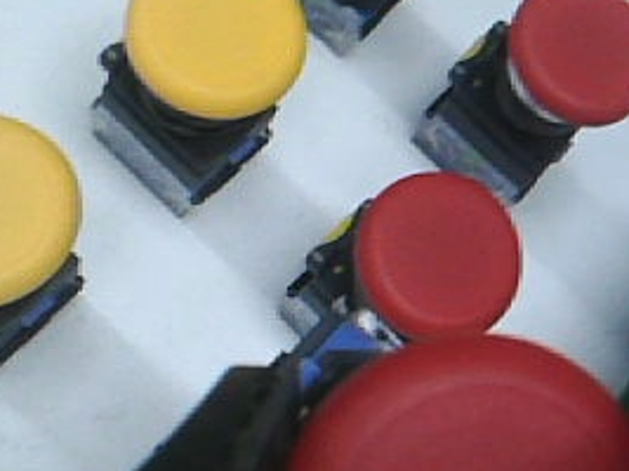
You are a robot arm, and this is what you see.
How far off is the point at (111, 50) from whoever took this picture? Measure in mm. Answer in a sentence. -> In this image, the depth of the point at (111, 50) is roughly 280 millimetres.
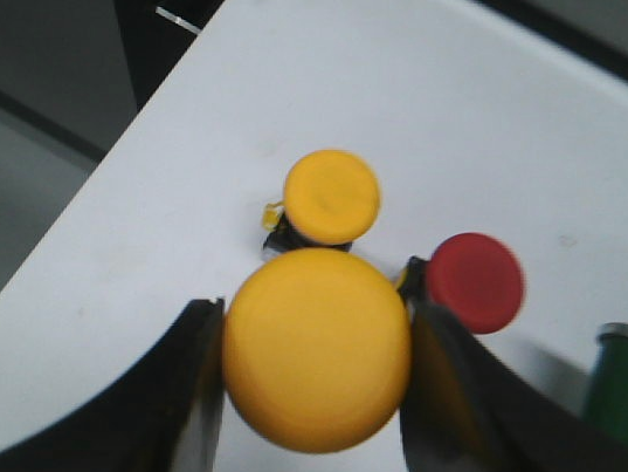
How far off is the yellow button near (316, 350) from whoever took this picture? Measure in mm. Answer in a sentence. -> In this image, the depth of the yellow button near (316, 350) is roughly 113 millimetres.
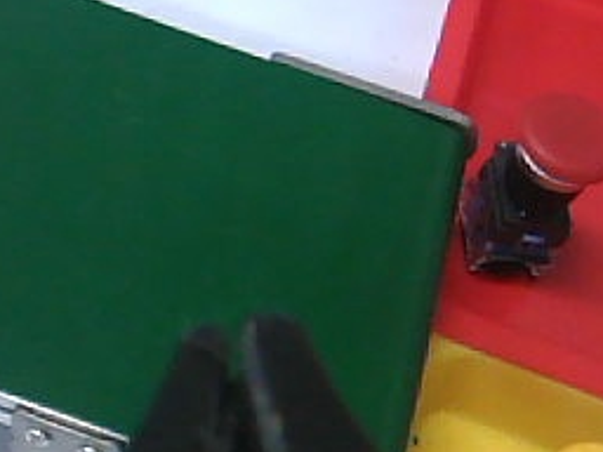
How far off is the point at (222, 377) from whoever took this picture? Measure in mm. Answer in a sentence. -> In this image, the depth of the point at (222, 377) is roughly 103 millimetres.
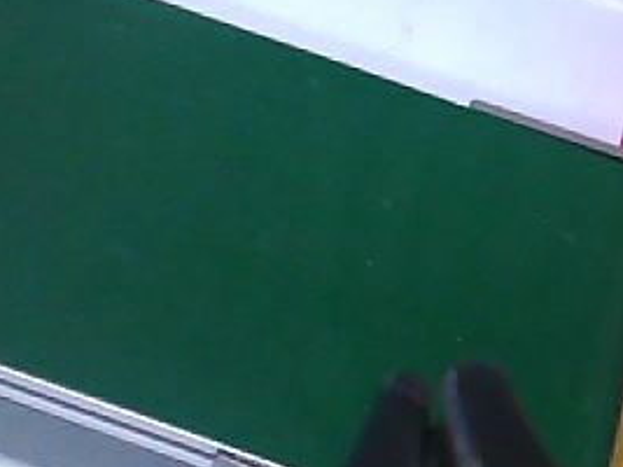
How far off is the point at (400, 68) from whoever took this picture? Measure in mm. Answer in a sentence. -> In this image, the depth of the point at (400, 68) is roughly 507 millimetres.
